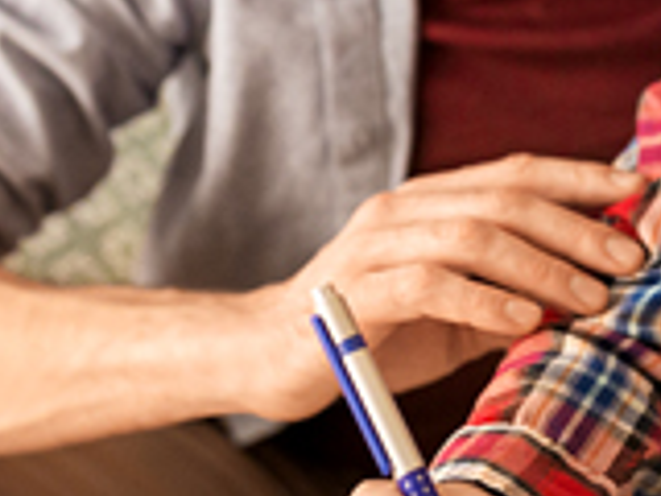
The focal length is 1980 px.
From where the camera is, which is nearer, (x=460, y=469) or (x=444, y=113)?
(x=460, y=469)

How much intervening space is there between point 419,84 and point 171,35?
0.63 feet

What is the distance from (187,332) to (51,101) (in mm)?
336

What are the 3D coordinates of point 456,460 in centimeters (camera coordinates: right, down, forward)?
(5, 9, 86)

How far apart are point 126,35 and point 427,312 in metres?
0.55

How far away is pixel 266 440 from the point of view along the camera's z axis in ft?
4.80

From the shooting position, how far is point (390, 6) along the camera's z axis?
54.9 inches

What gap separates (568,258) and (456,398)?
0.37 metres

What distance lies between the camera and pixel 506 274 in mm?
968

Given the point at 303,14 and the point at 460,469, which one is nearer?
the point at 460,469

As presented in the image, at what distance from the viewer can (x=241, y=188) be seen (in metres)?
1.45

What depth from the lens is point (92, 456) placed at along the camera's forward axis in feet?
4.46

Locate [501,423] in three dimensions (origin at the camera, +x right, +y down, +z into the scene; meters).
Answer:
(0.08, 0.08, 0.87)

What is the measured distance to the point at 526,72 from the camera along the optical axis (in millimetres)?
1382

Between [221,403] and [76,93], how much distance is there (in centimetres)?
37

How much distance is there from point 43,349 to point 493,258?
376mm

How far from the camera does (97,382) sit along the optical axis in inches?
48.1

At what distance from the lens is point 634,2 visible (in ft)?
4.53

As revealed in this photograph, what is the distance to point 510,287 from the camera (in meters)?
0.98

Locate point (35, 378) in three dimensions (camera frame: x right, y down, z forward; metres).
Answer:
(-0.18, 0.08, 1.24)
